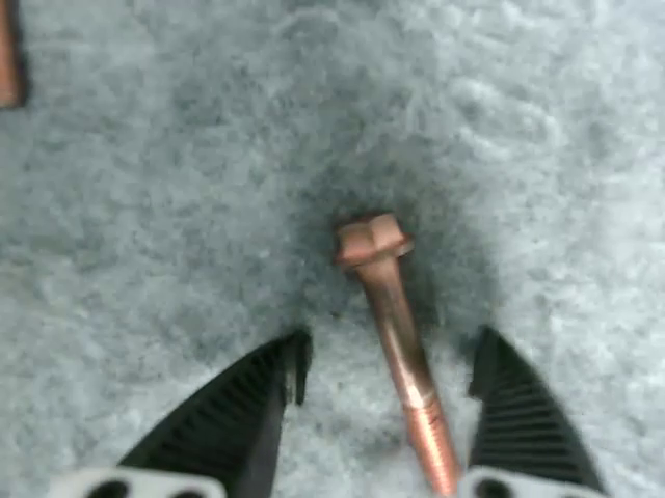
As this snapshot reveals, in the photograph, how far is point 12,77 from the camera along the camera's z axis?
98 millimetres

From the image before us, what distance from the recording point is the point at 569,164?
11.5 cm

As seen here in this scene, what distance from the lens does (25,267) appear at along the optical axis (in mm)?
105

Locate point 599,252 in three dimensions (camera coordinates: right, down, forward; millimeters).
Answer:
(64, 1, 118)

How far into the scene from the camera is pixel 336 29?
10.5cm

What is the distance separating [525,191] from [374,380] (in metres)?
0.059

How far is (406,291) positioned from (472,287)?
0.65 inches

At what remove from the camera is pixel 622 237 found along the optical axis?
119mm

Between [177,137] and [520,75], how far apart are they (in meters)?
0.081

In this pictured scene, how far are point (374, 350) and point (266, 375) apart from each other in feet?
0.091

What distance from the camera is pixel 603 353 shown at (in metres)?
0.121

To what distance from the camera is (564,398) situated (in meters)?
0.122

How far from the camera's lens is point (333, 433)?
117 millimetres

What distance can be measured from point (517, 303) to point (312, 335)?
0.171 ft

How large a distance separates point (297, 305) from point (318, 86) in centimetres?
5.1

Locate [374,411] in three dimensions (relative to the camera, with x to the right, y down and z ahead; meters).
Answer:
(0.007, 0.041, 0.118)

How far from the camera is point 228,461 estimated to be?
8.1cm

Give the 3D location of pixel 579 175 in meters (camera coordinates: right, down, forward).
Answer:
(0.057, -0.018, 0.116)
